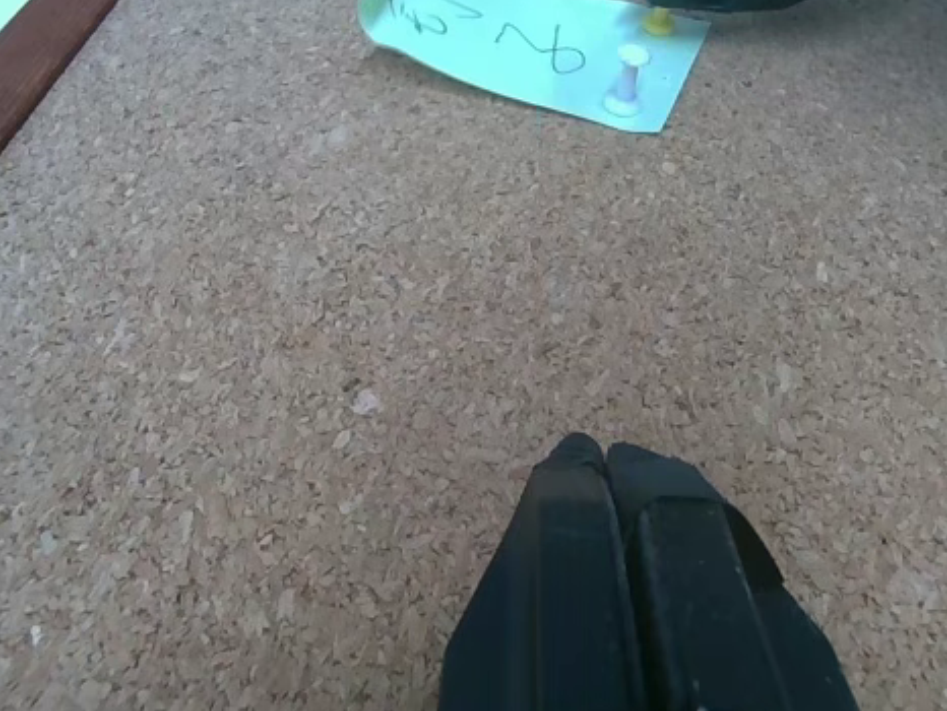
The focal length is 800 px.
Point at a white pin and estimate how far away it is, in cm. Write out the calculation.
Location: (624, 98)
Endpoints: (618, 114), (638, 45)
Apparent size = sqrt((638 - 618)**2 + (114 - 45)**2) = 72 px
Real size ~ 1.4 cm
Distance from the camera = focal length * real size / apparent size = 800 * 1.4 / 72 = 15.6 cm
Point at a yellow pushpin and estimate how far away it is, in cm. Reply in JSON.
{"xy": [655, 23], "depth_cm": 18.4}
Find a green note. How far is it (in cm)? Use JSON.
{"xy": [525, 41], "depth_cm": 17.8}
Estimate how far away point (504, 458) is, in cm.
10.9
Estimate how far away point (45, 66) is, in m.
0.168
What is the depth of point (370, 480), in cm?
10.7
